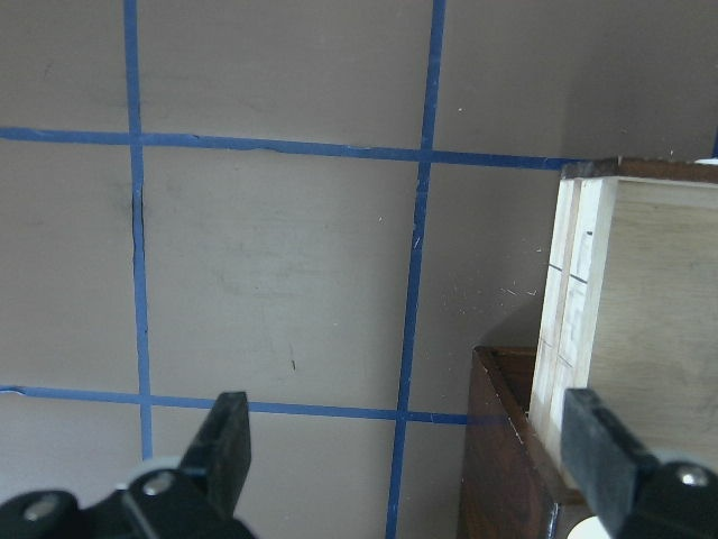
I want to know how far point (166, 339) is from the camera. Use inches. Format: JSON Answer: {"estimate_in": 18.5}
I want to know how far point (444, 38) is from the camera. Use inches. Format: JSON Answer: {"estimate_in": 16.2}
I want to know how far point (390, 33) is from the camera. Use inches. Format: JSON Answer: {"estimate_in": 16.1}
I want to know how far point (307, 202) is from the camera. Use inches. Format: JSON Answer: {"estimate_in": 17.3}
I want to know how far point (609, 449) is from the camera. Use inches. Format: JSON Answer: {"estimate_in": 4.4}
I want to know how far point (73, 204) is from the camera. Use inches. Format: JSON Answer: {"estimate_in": 17.4}
